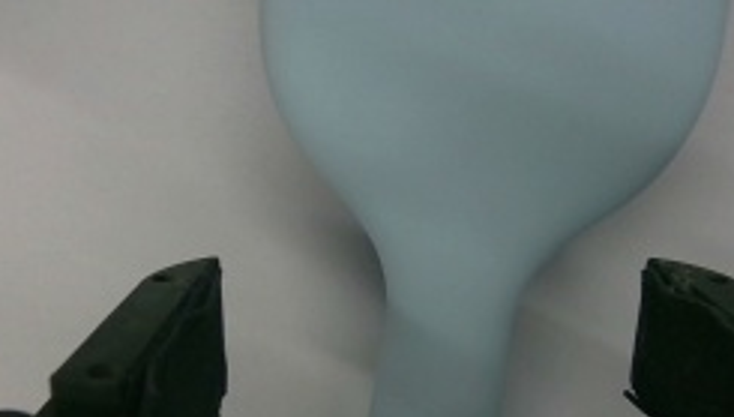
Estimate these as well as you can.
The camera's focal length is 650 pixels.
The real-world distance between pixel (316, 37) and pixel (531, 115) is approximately 28 millimetres.
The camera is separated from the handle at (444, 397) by 84 millimetres.
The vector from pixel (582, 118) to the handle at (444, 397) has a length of 39 millimetres.
